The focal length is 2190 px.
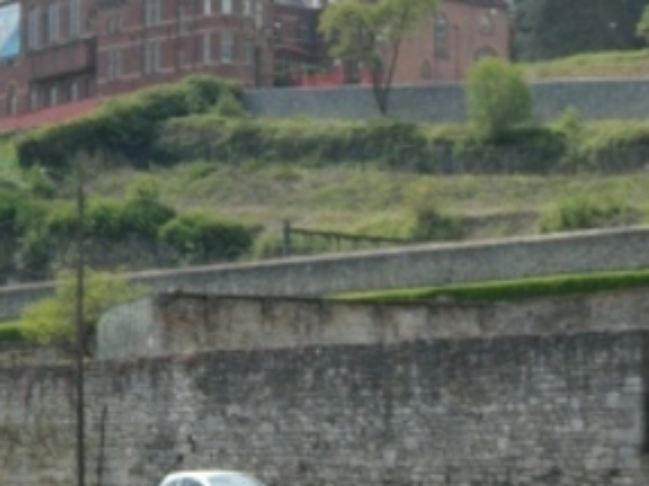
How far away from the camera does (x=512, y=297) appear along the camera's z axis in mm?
56256

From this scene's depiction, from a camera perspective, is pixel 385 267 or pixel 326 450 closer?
pixel 326 450

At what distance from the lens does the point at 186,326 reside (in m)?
47.2

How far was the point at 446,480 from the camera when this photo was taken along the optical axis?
3668 centimetres

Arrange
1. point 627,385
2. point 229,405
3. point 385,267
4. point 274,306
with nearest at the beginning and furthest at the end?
point 627,385 → point 229,405 → point 274,306 → point 385,267

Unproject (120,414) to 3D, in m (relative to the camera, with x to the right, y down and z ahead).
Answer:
(-4.03, 3.40, 43.37)

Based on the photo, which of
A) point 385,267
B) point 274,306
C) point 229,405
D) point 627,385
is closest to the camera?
point 627,385

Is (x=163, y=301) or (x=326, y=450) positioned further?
(x=163, y=301)

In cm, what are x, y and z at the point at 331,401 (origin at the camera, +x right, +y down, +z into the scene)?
(12, 278, 3856)

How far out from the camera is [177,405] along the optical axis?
1650 inches

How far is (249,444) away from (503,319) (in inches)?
612

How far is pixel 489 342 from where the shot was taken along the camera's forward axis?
119 ft

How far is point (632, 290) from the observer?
174 feet

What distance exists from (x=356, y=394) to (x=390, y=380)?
2.77 ft

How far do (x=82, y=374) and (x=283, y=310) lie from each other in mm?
7163

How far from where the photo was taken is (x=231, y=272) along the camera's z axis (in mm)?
68793

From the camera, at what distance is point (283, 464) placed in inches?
1556

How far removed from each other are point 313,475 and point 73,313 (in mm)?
22419

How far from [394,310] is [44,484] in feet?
32.5

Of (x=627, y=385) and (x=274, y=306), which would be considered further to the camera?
(x=274, y=306)

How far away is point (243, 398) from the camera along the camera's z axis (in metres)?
40.4

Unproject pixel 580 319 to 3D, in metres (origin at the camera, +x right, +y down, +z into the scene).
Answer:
(6.20, 1.87, 53.38)

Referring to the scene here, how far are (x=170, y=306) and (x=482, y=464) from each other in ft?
41.1
